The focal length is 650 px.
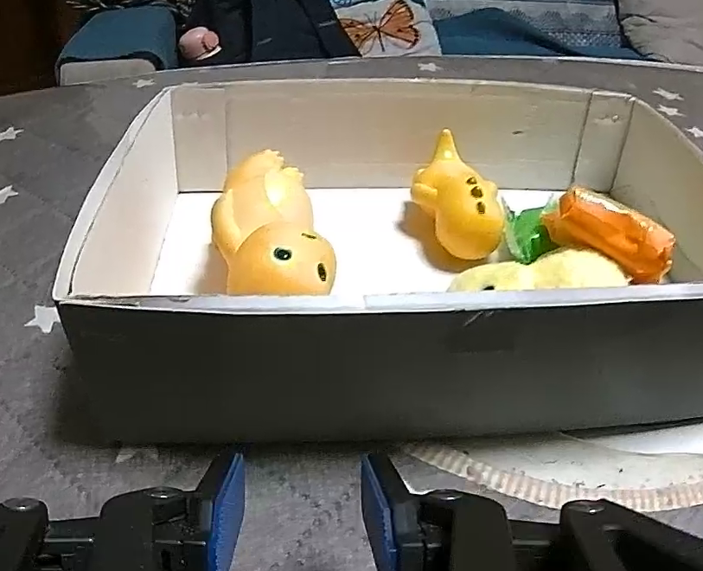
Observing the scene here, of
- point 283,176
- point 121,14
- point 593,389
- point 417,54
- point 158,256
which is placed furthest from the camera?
point 417,54

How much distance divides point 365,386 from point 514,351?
0.051 metres

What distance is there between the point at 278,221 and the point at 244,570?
0.135 meters

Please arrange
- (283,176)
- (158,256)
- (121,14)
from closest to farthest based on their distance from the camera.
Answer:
(283,176) → (158,256) → (121,14)

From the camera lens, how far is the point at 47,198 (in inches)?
15.34

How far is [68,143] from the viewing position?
0.460 meters

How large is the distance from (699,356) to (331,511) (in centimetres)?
14.9

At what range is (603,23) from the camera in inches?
72.54

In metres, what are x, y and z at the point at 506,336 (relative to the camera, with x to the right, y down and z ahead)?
(0.049, 0.016, 0.201)

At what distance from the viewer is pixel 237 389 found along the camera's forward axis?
0.211 m

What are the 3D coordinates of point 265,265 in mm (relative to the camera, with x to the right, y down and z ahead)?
(-32, -8, 243)

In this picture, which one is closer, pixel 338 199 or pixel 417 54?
pixel 338 199

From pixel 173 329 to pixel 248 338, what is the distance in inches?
0.92

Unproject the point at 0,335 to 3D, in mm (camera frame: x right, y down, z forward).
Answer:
(-172, 23, 282)

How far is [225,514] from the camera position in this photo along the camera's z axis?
114 millimetres

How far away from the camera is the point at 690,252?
306 millimetres

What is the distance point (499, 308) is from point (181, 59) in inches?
47.91

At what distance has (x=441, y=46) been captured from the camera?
5.494ft

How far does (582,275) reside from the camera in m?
0.224

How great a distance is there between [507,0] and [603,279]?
1856 millimetres

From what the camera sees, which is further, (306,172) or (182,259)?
(306,172)

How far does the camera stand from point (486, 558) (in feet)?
0.271
